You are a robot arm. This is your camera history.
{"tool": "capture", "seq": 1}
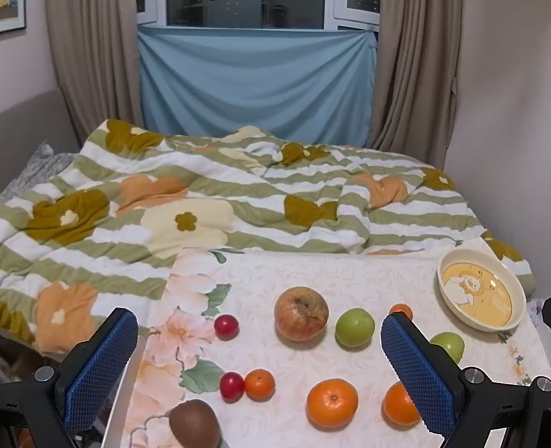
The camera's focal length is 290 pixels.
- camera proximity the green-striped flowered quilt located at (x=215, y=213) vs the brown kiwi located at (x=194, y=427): The brown kiwi.
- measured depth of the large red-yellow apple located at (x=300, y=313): 34.5cm.
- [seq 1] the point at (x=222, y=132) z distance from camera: 162.2cm.
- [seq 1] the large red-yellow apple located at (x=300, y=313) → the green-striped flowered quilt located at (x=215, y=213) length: 58.1cm.
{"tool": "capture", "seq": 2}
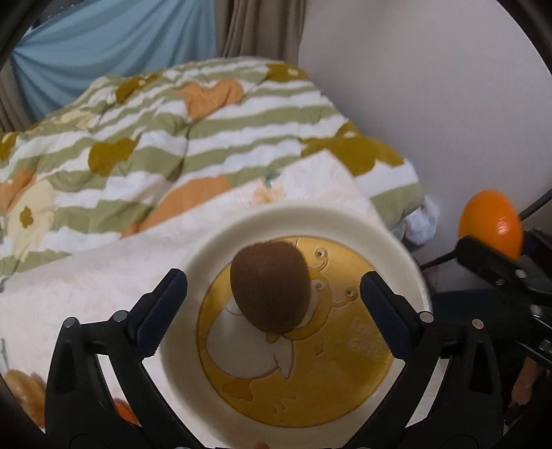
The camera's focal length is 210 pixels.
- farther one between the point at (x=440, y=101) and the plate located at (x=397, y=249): The point at (x=440, y=101).
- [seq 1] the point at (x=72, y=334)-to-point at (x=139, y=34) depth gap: 69.8cm.
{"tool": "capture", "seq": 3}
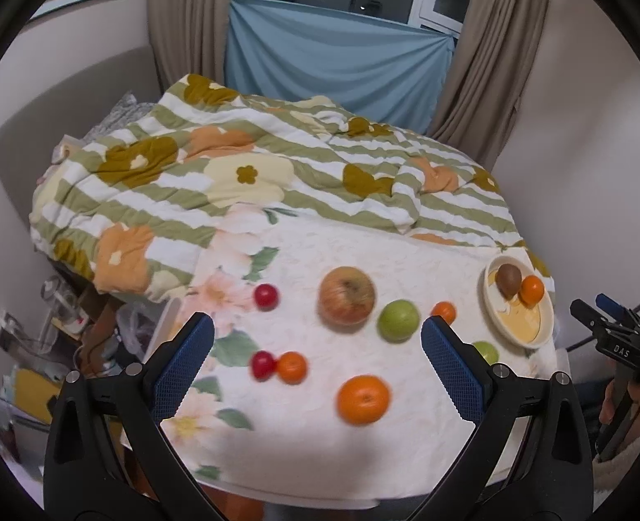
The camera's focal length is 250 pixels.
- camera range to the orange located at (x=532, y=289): 35.3cm.
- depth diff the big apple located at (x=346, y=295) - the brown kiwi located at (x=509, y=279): -8.3cm.
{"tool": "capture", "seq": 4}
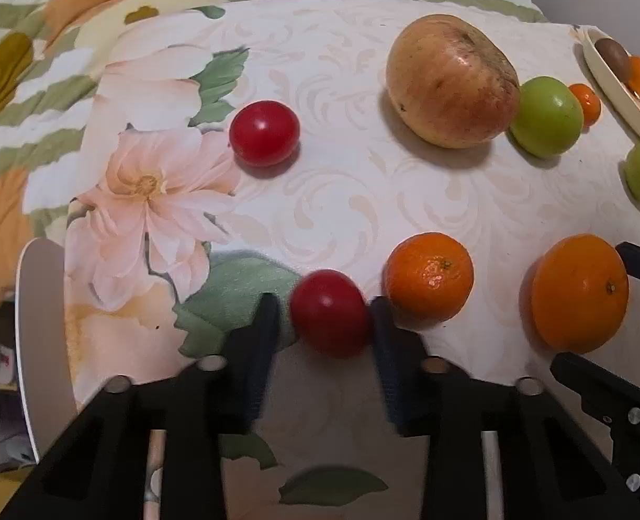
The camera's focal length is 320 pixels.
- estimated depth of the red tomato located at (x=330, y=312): 10.8cm.
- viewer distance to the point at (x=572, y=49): 23.6cm.
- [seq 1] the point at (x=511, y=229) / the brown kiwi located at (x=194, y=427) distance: 124.6cm.
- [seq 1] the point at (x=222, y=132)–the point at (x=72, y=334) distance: 135.2cm.
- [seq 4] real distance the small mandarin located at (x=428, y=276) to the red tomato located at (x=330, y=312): 3.7cm.
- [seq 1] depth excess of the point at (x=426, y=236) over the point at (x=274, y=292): 40.2cm.
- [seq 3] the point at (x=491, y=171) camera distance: 122.2cm.
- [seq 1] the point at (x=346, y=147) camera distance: 142.7cm.
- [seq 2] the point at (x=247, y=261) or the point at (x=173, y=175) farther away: The point at (x=173, y=175).
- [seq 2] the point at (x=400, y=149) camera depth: 61.7cm.
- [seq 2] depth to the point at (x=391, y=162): 37.7cm.
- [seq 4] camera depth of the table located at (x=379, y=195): 15.0cm.
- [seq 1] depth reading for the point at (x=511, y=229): 90.6cm.
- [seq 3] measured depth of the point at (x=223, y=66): 105.8cm.
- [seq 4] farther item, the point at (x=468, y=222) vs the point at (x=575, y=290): The point at (x=468, y=222).
